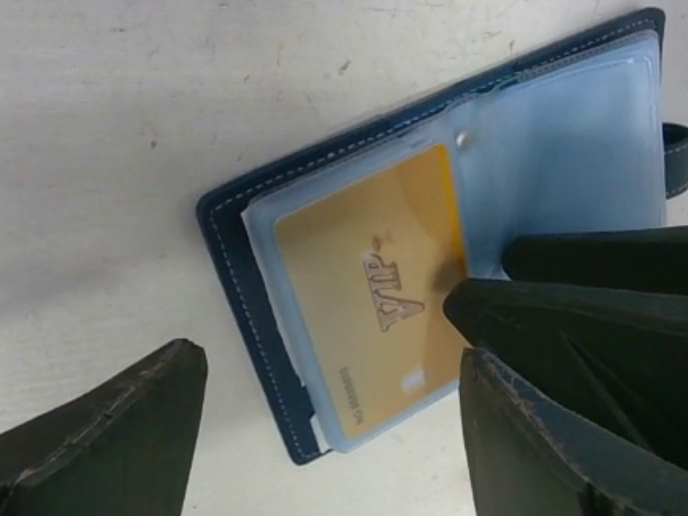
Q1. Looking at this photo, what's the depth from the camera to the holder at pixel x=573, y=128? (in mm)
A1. 217

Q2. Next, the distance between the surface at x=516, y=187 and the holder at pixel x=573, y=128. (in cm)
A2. 2.6

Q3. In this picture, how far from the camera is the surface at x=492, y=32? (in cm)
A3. 19.7

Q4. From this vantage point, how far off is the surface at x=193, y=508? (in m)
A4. 0.221

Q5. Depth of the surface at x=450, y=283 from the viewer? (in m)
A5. 0.217

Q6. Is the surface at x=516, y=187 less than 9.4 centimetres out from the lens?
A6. No

